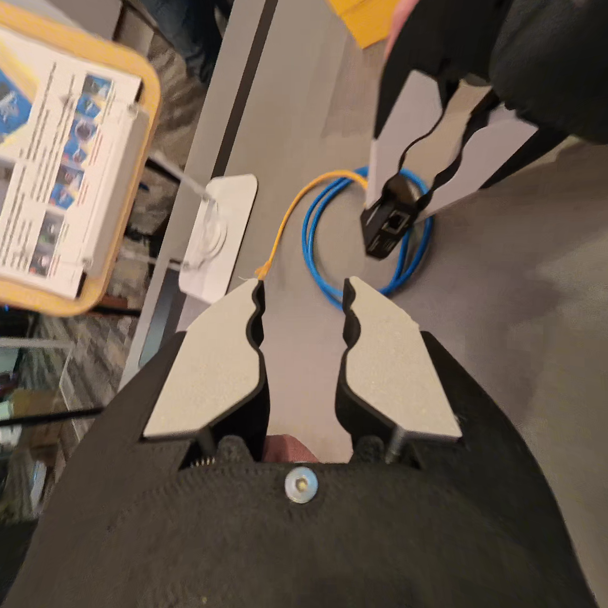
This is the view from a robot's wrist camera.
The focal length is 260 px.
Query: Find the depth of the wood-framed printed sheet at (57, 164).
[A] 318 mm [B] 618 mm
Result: A
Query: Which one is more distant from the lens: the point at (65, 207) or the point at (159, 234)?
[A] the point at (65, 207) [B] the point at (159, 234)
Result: B
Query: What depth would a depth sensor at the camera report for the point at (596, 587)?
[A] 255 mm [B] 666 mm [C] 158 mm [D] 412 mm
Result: C
